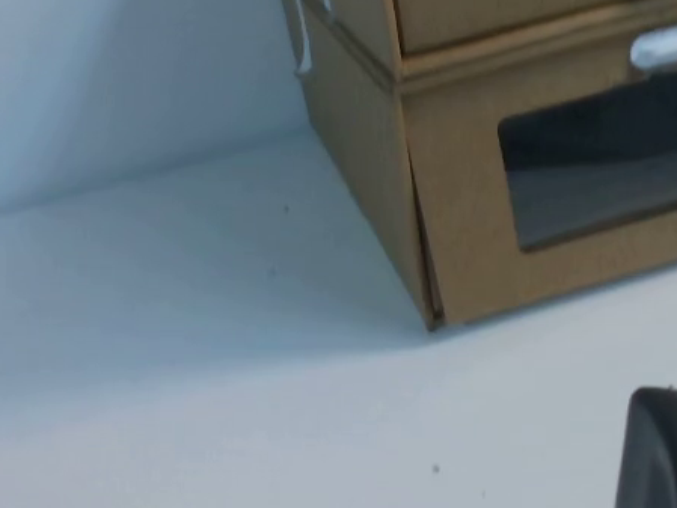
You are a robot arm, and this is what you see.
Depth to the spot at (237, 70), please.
about 67.0 centimeters
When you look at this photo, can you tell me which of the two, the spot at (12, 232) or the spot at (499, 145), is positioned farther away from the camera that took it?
the spot at (12, 232)
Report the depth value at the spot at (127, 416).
about 44.3 centimeters
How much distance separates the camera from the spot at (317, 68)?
about 57.3 centimeters
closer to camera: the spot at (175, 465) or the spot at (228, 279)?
the spot at (175, 465)
